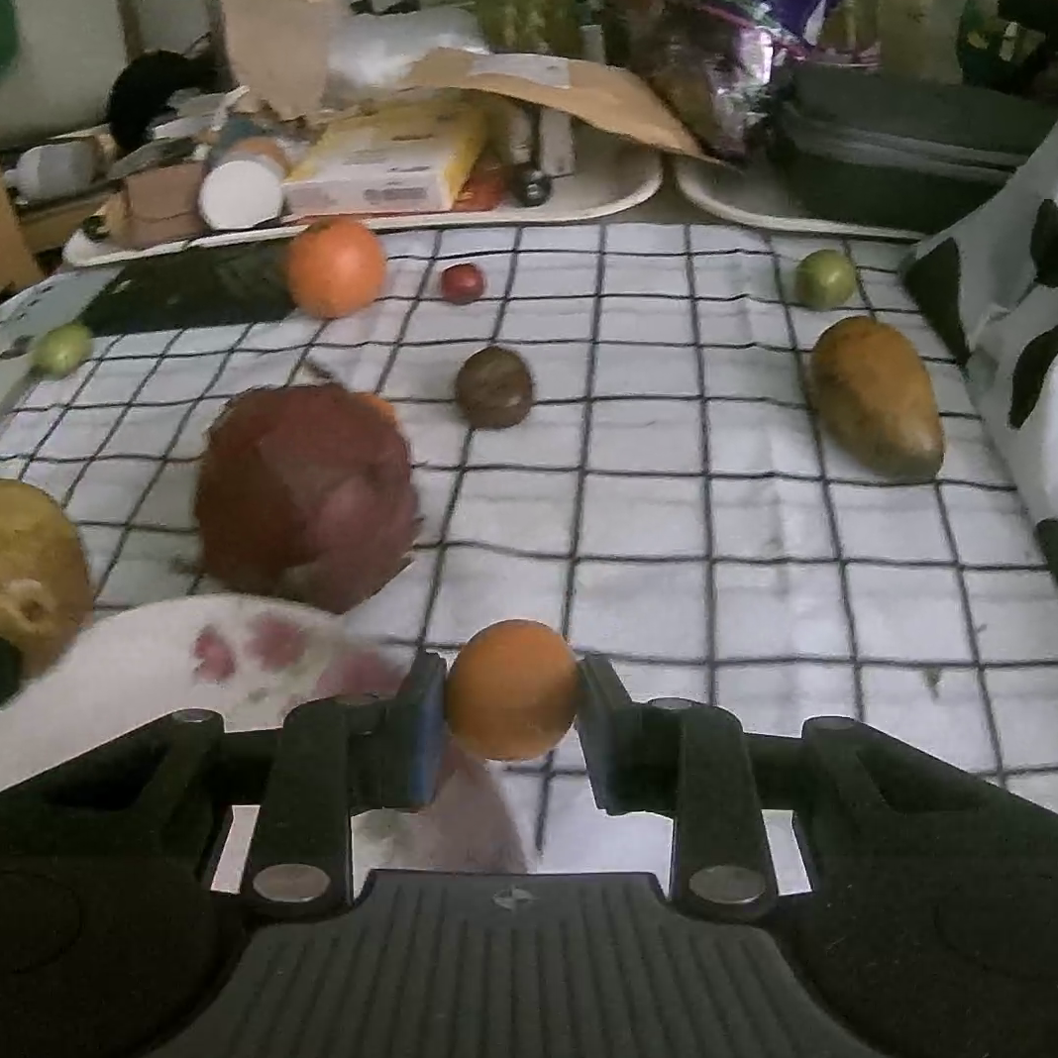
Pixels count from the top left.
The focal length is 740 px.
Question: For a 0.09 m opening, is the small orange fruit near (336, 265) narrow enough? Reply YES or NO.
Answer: YES

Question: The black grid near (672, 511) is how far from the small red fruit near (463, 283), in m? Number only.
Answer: 0.165

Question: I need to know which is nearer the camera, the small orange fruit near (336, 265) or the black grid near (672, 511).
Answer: black grid

